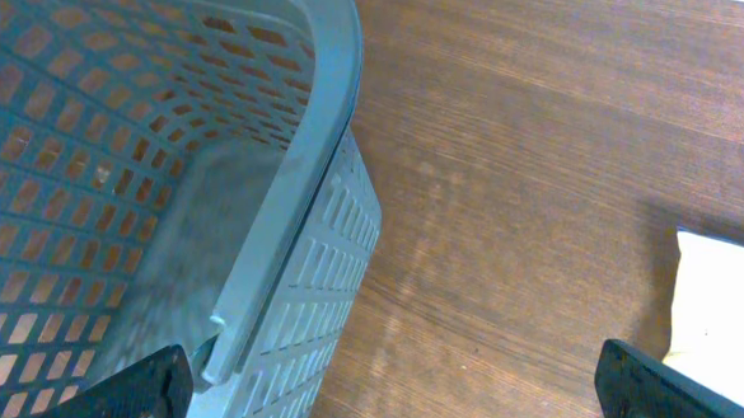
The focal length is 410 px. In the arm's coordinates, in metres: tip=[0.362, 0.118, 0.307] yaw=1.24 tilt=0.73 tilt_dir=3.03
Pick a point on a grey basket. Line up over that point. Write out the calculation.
Grey basket: at (185, 222)
Going straight down, the gripper lands at: (458, 334)
Offset right in the image ≈ -0.283 m
Offset up in the image ≈ 0.111 m
Image right, in the arm's axes = (cos(yaw), sin(yaw)) = (cos(1.24), sin(1.24)) = (0.325, 0.946)
Image up, in the arm's axes = (-sin(yaw), cos(yaw)) = (-0.946, 0.325)
Move = offset right * image right + offset up * image up = -0.283 * (0.325, 0.946) + 0.111 * (-0.946, 0.325) = (-0.197, -0.232) m
New position = tip + move = (0.362, 0.118) + (-0.197, -0.232) = (0.165, -0.114) m
Length of the move = sqrt((-0.197)^2 + (-0.232)^2) = 0.304 m
Lined up before the move (within 0.02 m)? 0.304 >= 0.02, so no
